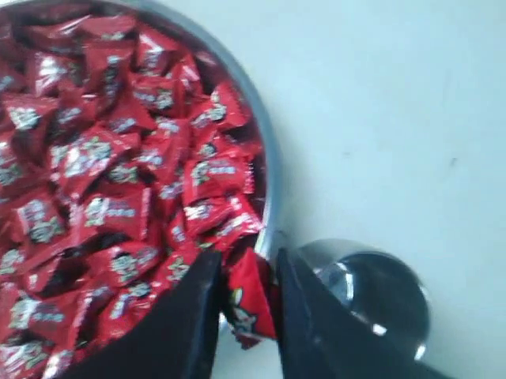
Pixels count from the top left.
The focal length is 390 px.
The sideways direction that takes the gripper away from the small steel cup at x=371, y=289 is left.
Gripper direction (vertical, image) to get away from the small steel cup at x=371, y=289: up.
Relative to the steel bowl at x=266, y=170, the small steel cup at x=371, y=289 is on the right in the image.
